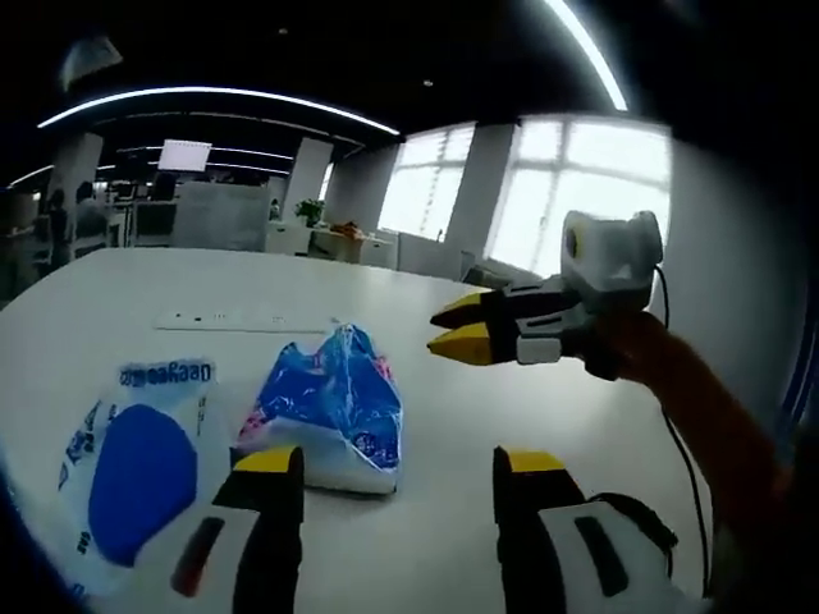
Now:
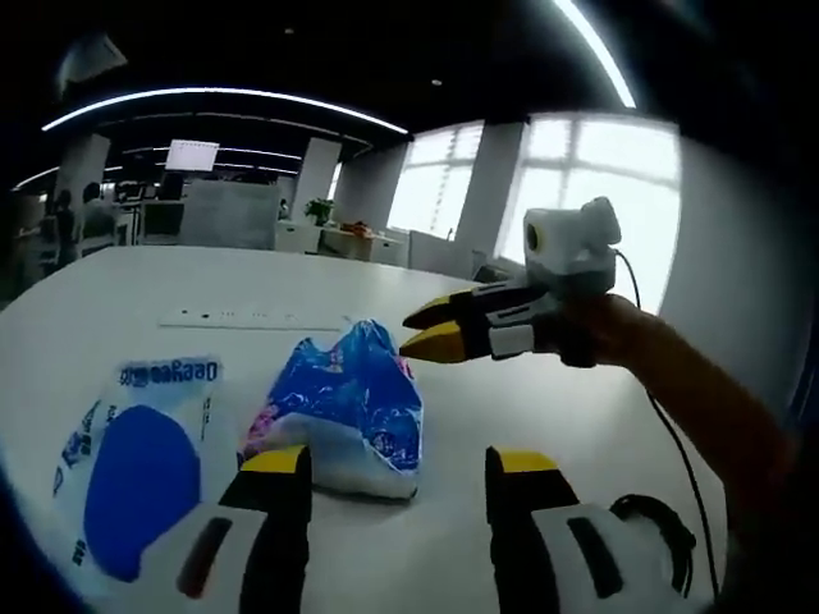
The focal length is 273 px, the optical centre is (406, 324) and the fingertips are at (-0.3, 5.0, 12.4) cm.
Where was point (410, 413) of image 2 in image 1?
[389, 415]
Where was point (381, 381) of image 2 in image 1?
[362, 384]
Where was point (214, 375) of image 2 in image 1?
[208, 376]
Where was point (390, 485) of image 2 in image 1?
[372, 483]
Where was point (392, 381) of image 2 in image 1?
[372, 384]
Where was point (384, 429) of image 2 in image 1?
[366, 430]
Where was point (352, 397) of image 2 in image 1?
[334, 399]
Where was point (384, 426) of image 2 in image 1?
[366, 427]
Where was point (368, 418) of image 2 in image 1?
[350, 419]
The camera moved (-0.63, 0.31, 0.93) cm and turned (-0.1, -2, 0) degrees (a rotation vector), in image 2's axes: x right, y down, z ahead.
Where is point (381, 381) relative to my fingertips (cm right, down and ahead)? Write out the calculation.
Same point in image 1: (362, 384)
Lens distortion: small
Corrected for the turn = (362, 384) rotated by (0.1, 2, 0) degrees = (372, 383)
Shift in x = 372 − 381 = -9 px, too small to triangulate
Estimated depth ≈ 17.1 cm
Right of the camera = (x − centre x) × depth / focal length = (381 − 406) × 17.1 / 273 = -1.6 cm
Down from the camera = (y − centre y) × depth / focal length = (381 − 324) × 17.1 / 273 = 3.6 cm
Offset = (right, down, depth) − fingertips = (-1.6, 3.6, 17.1) − (-0.3, 5.0, 12.4) = (-1.3, -1.4, 4.7) cm
Between the fingers? no
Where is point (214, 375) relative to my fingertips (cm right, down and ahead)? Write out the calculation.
Same point in image 1: (208, 376)
Lens distortion: too large to triangulate
Estimated depth ≈ 15.8 cm
Right of the camera ≈ -13.8 cm
Down from the camera ≈ 3.7 cm
Offset = (right, down, depth) − fingertips = (-13.8, 3.7, 15.8) − (-0.3, 5.0, 12.4) = (-13.5, -1.3, 3.4) cm
Between the fingers? no
